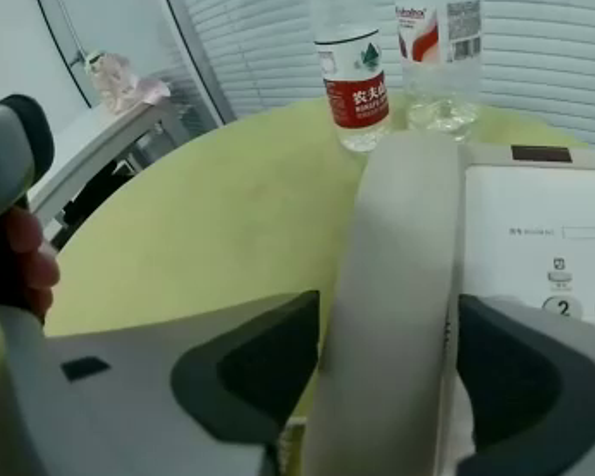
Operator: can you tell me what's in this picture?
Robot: a gripper is closing around the handset of a white desk phone on a round yellowish table, with two clear bottles behind it and window blinds in the background.
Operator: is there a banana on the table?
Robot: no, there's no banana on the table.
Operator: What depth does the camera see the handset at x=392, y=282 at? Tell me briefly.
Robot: 9.4 cm.
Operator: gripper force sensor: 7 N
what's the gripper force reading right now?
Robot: 7 N
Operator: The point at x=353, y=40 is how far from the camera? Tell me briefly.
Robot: Estimated at 17.5 cm.
